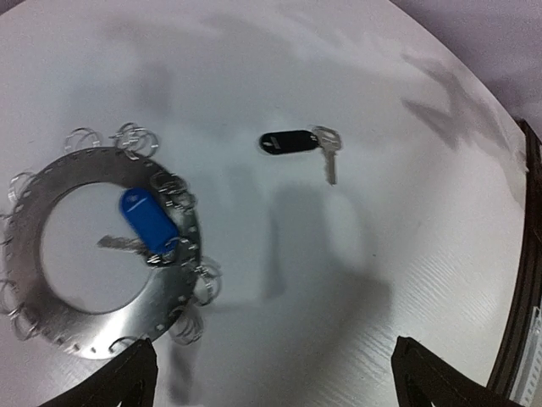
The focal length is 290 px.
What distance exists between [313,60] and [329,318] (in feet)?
0.797

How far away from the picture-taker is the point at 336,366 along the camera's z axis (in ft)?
0.568

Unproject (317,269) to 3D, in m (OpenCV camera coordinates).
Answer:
(0.035, 0.044, 0.195)

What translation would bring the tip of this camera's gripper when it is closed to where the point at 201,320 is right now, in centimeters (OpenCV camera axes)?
(-4.1, 1.6, 7.1)

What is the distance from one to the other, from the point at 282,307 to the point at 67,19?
35.1 centimetres

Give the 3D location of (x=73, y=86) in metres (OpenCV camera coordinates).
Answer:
(-0.162, -0.099, 0.193)

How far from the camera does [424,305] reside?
8.16 inches

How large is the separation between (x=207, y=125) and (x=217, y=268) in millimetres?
107

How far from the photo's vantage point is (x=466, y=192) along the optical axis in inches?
10.66

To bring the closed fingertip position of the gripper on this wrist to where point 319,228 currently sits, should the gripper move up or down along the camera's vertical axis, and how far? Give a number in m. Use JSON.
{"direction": "up", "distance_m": 0.037}

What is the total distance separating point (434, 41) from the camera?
0.400m

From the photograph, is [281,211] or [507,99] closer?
[281,211]

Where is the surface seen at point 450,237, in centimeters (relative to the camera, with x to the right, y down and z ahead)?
(17.9, 3.2, 24.1)

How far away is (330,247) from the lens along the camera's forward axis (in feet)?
0.667

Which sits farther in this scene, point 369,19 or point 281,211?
point 369,19

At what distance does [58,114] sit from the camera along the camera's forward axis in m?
0.182

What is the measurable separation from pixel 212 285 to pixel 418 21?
0.595m

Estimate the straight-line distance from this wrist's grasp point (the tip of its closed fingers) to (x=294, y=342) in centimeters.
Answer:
8.9

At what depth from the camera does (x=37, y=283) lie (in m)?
0.140

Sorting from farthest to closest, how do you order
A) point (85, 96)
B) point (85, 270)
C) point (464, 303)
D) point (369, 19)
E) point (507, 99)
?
point (507, 99), point (369, 19), point (464, 303), point (85, 96), point (85, 270)

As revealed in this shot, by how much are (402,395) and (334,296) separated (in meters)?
0.113

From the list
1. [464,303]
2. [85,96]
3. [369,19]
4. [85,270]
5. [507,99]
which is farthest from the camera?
[507,99]

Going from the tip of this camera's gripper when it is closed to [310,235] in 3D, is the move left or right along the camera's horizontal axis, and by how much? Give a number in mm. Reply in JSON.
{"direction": "right", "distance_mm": 29}

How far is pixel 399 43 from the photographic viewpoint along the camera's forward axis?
0.348 m

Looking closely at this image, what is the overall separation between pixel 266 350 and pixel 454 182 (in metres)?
0.256

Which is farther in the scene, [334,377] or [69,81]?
[69,81]

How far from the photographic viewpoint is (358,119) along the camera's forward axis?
0.849 feet
